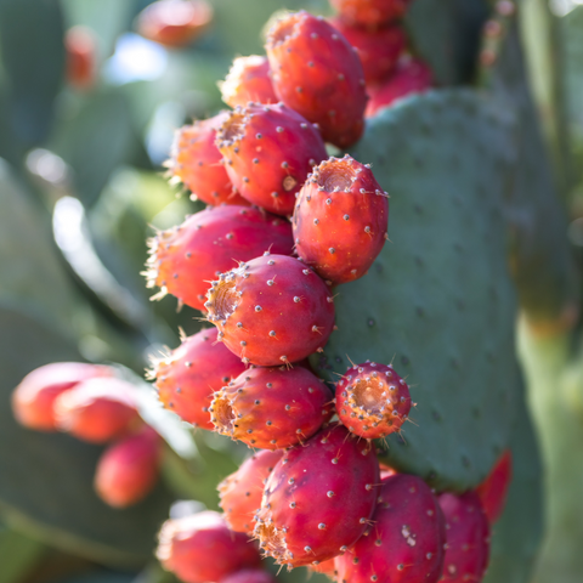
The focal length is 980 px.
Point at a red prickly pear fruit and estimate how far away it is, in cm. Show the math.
Position in the image: (211, 249)
Edge pixels: (147, 277), (283, 219)
Size in the image = √((283 − 147)² + (277 − 219)²) = 148 px
Real size ≈ 6.8 cm
Depth = focal length × real size ÷ size in the image = 980 × 6.8 ÷ 148 = 45.0 cm
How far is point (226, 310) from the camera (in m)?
0.41
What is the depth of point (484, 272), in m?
0.58
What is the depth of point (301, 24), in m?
0.49
